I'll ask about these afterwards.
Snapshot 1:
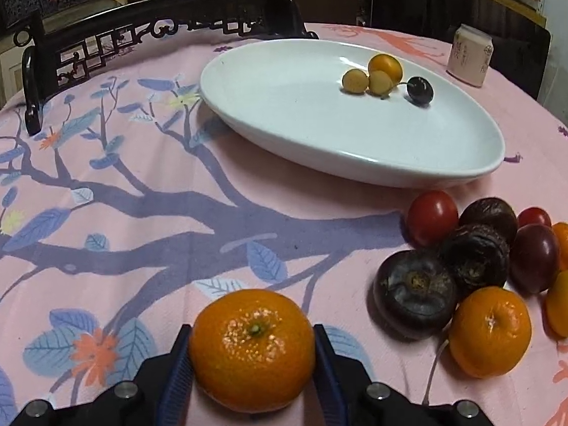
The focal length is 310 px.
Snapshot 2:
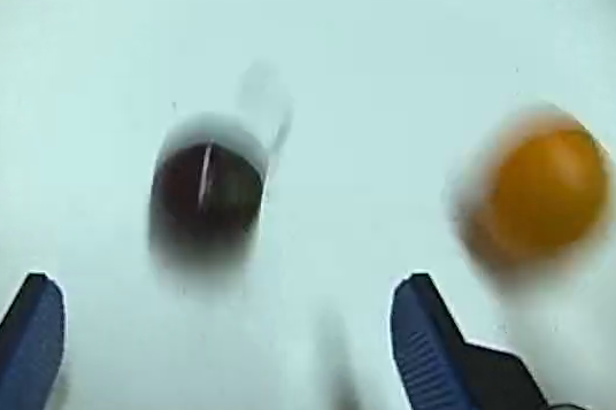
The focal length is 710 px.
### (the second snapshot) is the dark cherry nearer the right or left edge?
left

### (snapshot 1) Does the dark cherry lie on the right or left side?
right

